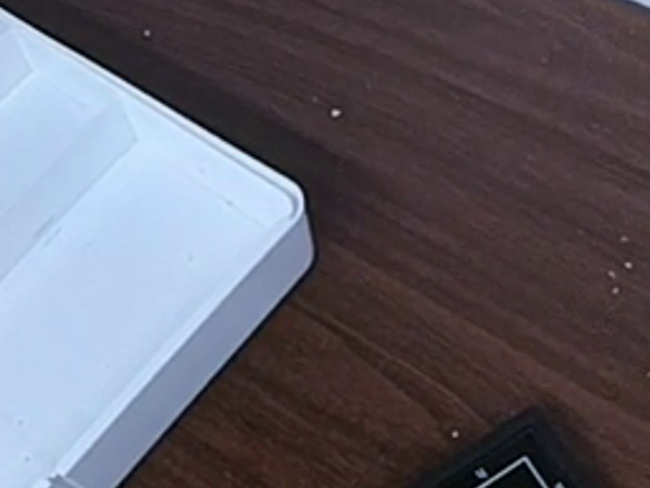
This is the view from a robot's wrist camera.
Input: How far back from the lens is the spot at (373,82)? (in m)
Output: Around 0.391 m.
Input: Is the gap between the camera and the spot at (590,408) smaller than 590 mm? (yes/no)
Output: yes
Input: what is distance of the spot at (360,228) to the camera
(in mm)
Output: I'd say 354 mm.
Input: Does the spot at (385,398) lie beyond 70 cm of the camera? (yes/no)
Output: no
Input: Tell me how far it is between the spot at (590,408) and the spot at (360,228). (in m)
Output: ~0.118 m
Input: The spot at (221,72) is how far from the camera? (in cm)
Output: I'd say 40.3 cm.
